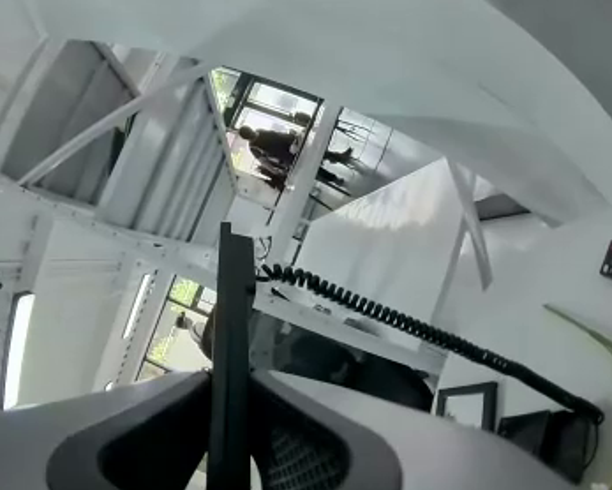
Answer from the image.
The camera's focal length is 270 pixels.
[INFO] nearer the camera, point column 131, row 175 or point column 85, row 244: point column 131, row 175
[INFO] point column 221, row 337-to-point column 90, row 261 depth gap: 2.347 metres
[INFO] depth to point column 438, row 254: 0.770 metres
